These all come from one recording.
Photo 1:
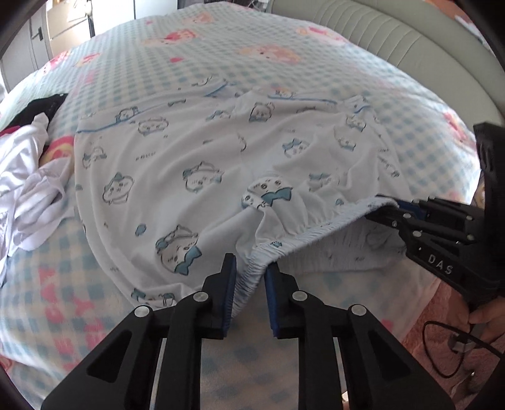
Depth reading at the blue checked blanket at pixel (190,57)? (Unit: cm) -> About 33.9 centimetres.
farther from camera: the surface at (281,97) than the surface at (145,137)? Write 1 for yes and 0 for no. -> 1
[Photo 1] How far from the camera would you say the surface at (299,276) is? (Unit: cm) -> About 14.3 centimetres.
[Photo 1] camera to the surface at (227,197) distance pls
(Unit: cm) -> About 16.8 centimetres.
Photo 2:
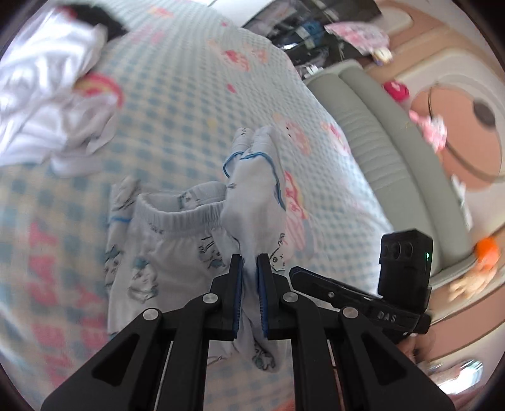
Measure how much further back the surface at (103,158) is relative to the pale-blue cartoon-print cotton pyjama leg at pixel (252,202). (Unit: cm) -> About 3.4 centimetres.
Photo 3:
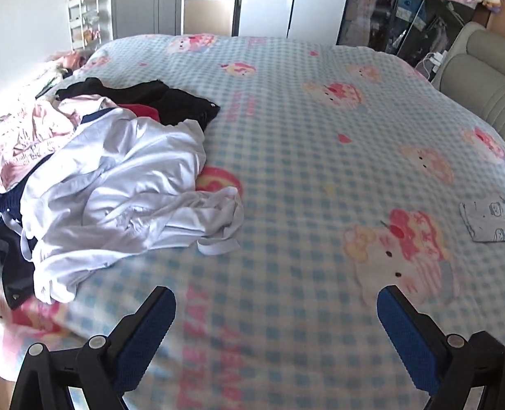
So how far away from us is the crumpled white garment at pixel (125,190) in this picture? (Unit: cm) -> About 31.5 centimetres.
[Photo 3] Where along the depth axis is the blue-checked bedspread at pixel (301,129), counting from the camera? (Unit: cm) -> About 54.2 centimetres.
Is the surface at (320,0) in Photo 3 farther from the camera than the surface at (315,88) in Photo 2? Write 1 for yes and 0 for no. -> 1
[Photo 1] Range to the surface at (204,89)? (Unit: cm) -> About 26.4 centimetres.
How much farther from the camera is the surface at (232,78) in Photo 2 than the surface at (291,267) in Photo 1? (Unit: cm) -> 31.7 centimetres.
